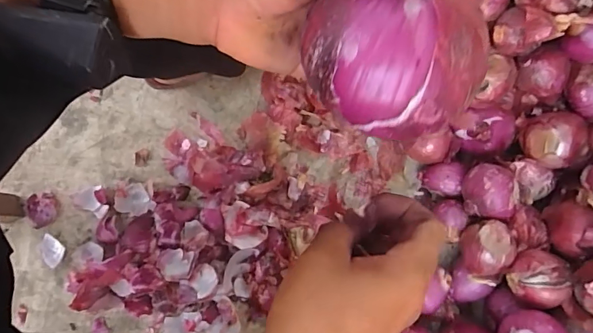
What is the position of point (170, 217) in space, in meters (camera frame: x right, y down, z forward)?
(-0.202, 0.082, 0.706)

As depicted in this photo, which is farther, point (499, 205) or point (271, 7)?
point (499, 205)

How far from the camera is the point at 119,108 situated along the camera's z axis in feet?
2.452

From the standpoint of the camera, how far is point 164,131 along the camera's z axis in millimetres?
746

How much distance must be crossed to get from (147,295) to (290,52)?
0.551 meters

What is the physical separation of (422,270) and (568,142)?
0.519 metres

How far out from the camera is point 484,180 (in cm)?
65.5

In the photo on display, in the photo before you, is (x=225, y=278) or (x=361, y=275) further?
(x=225, y=278)

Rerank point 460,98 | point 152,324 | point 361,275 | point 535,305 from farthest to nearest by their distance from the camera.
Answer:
point 152,324 > point 535,305 > point 361,275 > point 460,98

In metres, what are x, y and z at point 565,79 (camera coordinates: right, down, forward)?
(0.382, -0.124, 0.628)

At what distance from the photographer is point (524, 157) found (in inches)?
26.34

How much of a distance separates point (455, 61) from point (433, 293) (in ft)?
1.787

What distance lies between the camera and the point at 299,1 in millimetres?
212

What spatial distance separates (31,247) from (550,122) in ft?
2.666

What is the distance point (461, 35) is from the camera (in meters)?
0.187

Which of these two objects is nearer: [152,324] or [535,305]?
[535,305]

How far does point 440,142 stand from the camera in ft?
2.313

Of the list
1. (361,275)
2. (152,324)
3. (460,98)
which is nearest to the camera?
(460,98)

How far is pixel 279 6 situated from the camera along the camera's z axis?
0.706 feet

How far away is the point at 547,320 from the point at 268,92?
21.07 inches

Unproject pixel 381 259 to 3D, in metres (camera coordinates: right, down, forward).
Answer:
(0.046, 0.050, 0.239)

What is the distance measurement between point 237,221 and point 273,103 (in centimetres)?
21.1

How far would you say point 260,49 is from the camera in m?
0.247
